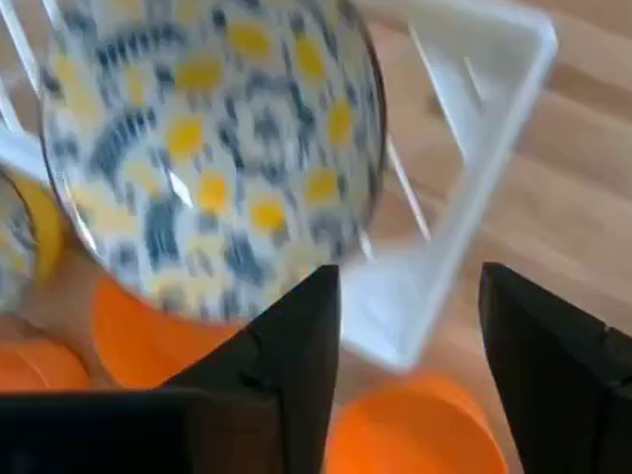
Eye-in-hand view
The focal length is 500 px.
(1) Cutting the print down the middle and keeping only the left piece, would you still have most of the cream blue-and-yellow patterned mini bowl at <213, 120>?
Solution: Yes
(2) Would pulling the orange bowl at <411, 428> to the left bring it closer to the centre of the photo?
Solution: Yes
